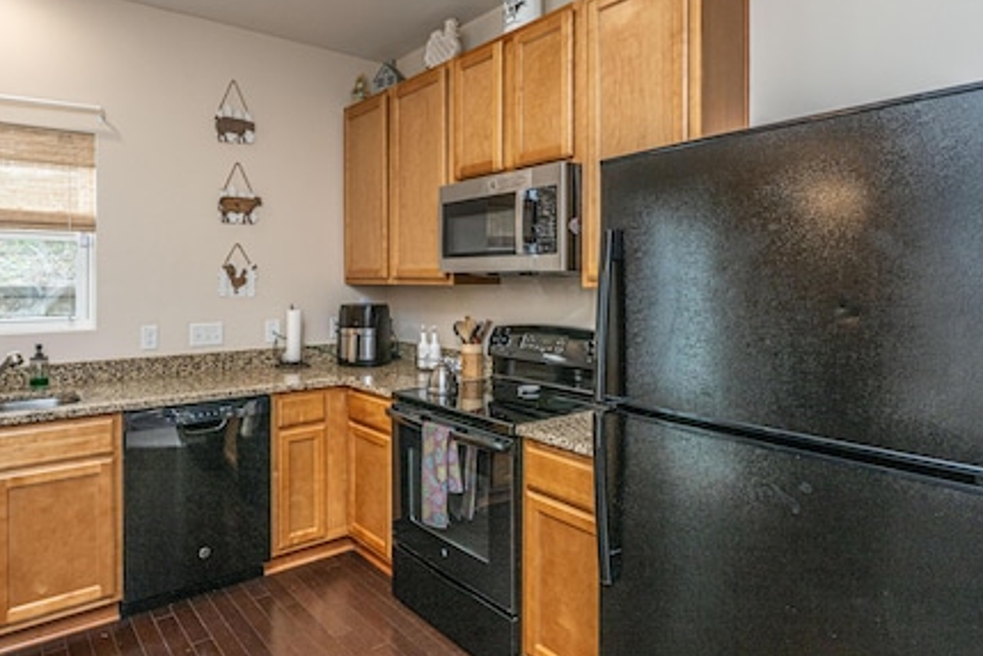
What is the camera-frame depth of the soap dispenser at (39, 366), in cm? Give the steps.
Edge pixels: (38, 343), (39, 389)
Real size parallel to the image plane ≈ 21.2 cm
Apparent size = √((39 - 38)² + (389 - 343)²) = 46 px
Focal length ≈ 620 px
Depth = focal length · real size / apparent size = 620 · 21.2 / 46 = 285.7 cm
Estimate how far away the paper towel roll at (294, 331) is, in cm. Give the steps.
Edge pixels: (295, 306), (292, 364)
Real size parallel to the image plane ≈ 32.2 cm
Apparent size = √((295 - 292)² + (364 - 306)²) = 58 px
Depth = focal length · real size / apparent size = 620 · 32.2 / 58 = 344.2 cm
